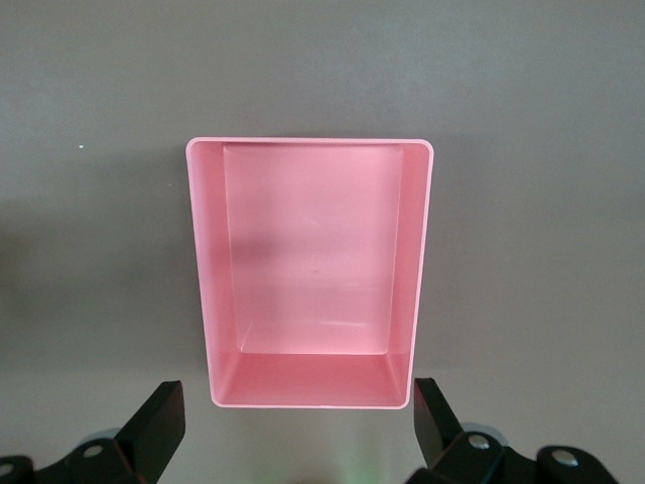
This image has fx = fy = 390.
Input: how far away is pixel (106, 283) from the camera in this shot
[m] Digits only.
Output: 0.526
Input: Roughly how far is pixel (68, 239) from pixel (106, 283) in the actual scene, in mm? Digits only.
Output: 75
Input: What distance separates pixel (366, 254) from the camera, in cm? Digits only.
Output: 51.2
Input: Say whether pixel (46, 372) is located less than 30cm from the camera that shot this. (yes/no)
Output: no
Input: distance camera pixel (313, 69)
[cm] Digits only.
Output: 43.9
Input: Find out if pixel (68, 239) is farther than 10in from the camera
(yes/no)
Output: yes
